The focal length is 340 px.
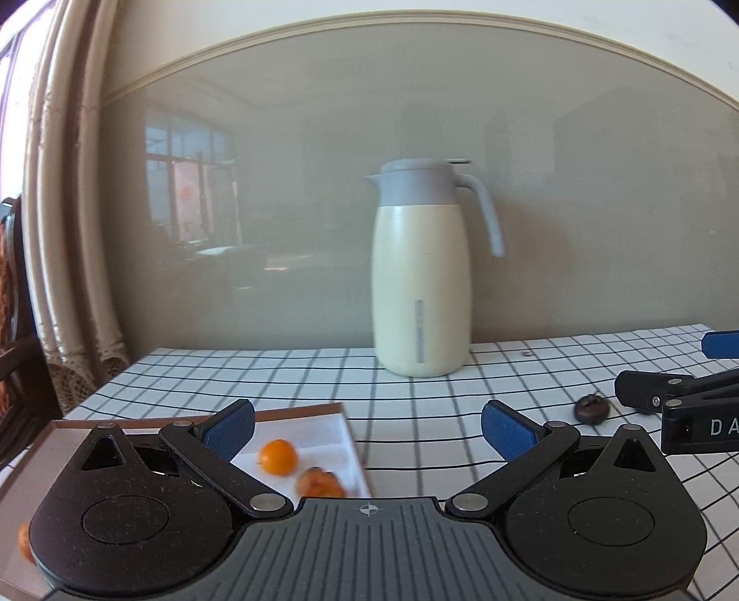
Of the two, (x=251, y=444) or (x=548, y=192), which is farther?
(x=548, y=192)

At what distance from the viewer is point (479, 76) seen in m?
0.436

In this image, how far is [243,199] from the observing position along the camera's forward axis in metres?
0.523

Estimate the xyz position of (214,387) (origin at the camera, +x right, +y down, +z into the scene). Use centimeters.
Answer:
(-21.4, 9.4, 43.8)

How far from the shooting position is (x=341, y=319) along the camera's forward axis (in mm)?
567

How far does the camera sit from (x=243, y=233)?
53.9 cm

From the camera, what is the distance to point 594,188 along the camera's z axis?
46.9cm

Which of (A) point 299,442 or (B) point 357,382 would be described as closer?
(A) point 299,442

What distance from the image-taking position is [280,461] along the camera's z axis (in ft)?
0.872

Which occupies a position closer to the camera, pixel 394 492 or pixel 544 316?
pixel 394 492

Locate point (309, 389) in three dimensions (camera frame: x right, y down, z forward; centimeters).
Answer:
(-7.6, 8.9, 42.7)

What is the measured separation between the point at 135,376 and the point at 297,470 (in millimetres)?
375

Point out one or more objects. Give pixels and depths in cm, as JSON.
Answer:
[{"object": "shallow brown-rimmed white tray", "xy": [344, 427], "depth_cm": 28.1}, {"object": "grey lid", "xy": [416, 165], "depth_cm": 37.5}]

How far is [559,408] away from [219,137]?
0.645 metres

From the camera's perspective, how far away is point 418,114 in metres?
0.466

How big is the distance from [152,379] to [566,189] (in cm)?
73.1

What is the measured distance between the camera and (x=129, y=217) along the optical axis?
1.772ft

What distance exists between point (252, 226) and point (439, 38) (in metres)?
0.451
